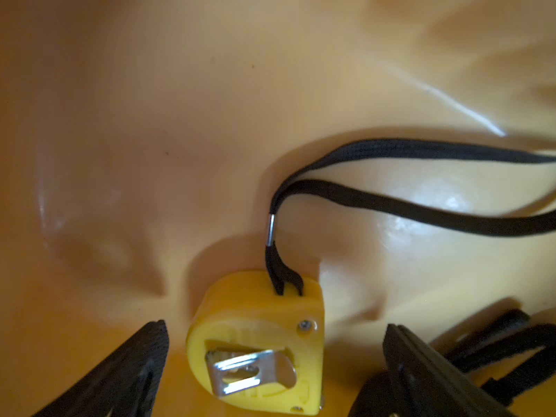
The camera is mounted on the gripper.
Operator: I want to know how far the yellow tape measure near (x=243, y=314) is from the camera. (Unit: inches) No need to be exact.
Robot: 3 inches
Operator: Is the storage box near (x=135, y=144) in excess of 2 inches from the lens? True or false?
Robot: true
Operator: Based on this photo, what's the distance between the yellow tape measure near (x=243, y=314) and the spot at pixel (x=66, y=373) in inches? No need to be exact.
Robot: 3 inches
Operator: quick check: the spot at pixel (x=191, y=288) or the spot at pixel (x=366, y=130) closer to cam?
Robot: the spot at pixel (x=366, y=130)
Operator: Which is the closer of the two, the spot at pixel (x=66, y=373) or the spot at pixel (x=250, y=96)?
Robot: the spot at pixel (x=250, y=96)
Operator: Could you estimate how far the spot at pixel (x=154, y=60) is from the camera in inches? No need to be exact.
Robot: 3 inches
